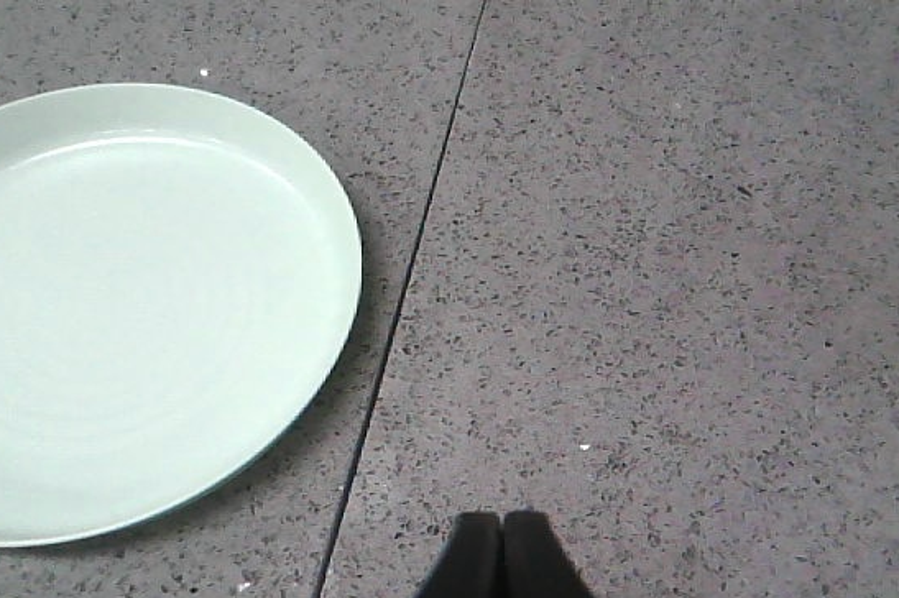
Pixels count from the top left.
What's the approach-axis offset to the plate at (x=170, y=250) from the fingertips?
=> Approx. 0.198 m.
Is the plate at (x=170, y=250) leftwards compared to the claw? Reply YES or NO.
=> YES.
